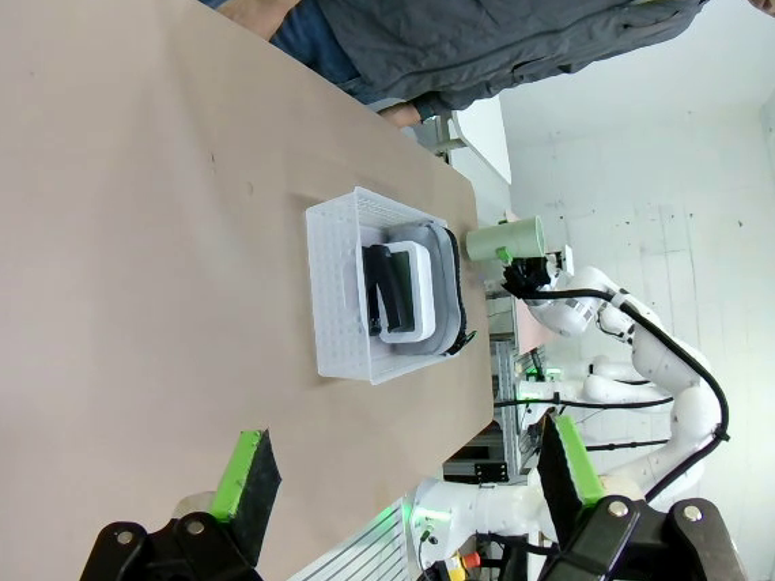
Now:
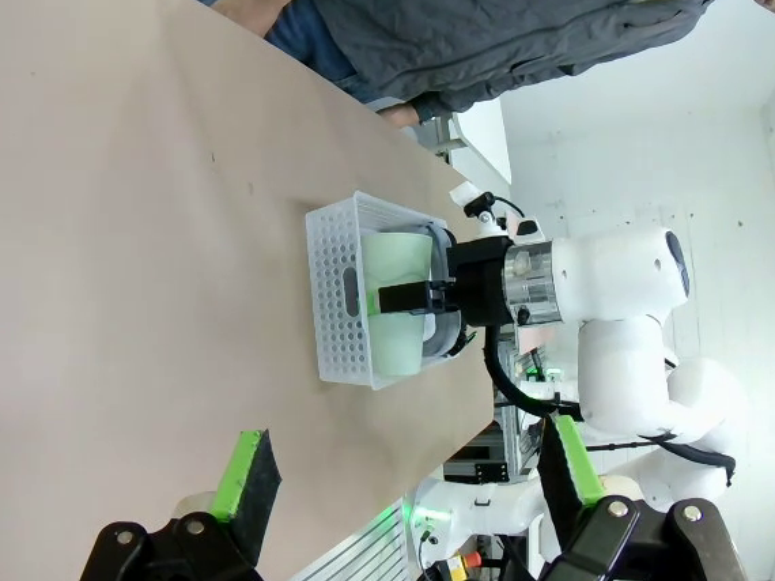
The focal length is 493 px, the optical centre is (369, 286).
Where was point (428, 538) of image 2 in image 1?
[428, 538]
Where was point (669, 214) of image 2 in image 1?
[669, 214]
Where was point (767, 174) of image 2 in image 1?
[767, 175]
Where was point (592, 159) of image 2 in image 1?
[591, 160]
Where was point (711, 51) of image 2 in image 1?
[711, 51]
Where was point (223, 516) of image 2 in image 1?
on the gripper
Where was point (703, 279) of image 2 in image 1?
[703, 279]
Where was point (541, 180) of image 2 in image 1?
[541, 180]
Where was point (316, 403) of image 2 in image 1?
[315, 401]
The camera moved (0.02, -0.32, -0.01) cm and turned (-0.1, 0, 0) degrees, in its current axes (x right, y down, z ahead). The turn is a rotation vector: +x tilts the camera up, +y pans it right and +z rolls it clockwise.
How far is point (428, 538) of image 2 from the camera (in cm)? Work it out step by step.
In image 1: (428, 538)
Lens distortion: too large to triangulate
Depth ≈ 97.1 cm
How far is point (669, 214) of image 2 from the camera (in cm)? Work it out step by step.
In image 1: (669, 214)
Lens distortion: too large to triangulate
Depth ≈ 286.8 cm
